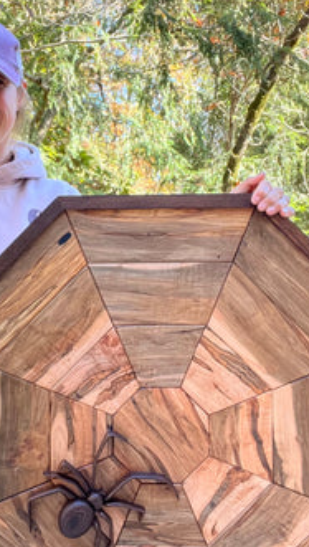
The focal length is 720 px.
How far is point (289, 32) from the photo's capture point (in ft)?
23.6

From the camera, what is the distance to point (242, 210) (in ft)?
4.23

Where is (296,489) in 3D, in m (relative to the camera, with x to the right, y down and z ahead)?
(0.25, 0.39, 1.31)

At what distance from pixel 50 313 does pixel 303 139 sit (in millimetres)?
7781

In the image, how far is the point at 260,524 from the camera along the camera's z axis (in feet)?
4.31

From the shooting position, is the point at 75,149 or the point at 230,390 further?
the point at 75,149

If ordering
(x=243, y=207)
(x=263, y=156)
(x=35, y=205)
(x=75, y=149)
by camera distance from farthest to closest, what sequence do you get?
(x=263, y=156) → (x=75, y=149) → (x=35, y=205) → (x=243, y=207)

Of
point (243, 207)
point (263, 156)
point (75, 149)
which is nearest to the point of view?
point (243, 207)

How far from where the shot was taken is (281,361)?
1299 mm

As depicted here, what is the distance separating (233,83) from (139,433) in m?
6.53

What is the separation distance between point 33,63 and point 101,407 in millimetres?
5406

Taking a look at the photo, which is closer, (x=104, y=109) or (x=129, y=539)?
(x=129, y=539)

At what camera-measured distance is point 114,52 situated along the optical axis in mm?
6709

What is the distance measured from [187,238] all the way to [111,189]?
6018 millimetres

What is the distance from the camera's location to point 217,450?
131cm

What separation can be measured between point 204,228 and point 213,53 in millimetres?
5759

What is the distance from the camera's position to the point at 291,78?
7.73 m

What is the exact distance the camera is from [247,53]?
6.69m

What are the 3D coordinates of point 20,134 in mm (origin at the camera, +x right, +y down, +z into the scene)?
(-404, -419, 2168)

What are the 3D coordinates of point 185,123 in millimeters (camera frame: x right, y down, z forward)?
(318, -1526, 7322)

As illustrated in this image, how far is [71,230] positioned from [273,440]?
0.52 m

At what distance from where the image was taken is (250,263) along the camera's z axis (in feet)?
4.24

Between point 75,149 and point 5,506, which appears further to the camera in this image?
point 75,149
